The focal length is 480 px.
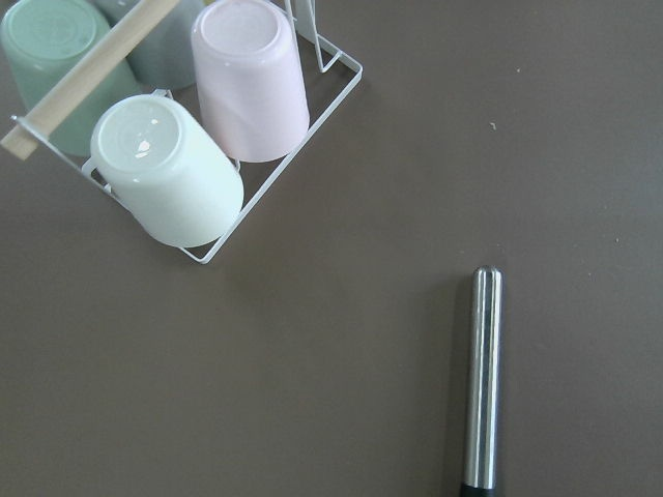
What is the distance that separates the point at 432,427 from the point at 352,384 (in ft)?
0.236

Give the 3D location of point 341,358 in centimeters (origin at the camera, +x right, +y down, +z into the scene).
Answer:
(0.8, 8.8, 39.5)

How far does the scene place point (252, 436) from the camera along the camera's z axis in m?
0.381

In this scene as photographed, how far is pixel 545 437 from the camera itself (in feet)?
1.276

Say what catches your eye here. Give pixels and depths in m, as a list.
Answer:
- cup rack (260, 192): 0.416 m

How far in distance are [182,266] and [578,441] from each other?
1.165ft

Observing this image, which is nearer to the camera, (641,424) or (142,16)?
(142,16)

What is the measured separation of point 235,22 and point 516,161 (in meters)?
0.278

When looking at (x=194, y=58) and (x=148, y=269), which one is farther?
(x=148, y=269)

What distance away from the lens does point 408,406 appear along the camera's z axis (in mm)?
390

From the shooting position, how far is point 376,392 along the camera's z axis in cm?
39.1

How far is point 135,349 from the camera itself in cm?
39.1

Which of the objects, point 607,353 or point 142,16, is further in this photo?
point 607,353

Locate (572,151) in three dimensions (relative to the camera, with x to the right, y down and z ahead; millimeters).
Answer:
(218, -91, 438)

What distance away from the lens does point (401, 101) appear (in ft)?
1.446

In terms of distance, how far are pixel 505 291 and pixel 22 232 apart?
0.413 metres

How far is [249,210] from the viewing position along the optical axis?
1.362ft

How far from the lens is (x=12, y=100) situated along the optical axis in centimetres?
43.0
